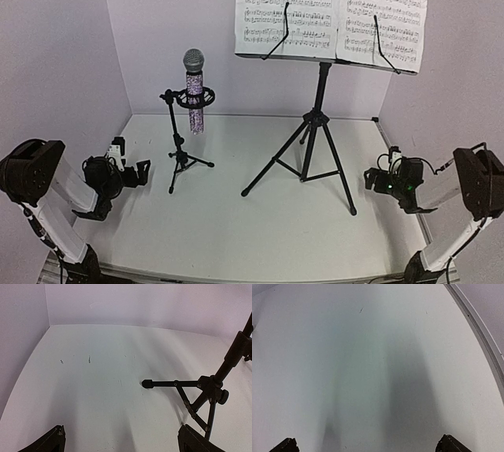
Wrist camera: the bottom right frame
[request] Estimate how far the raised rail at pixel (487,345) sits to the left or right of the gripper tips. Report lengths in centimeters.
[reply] 14.9 cm to the right, roughly.
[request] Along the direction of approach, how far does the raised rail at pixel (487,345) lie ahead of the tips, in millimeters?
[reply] About 99 mm along the axis.
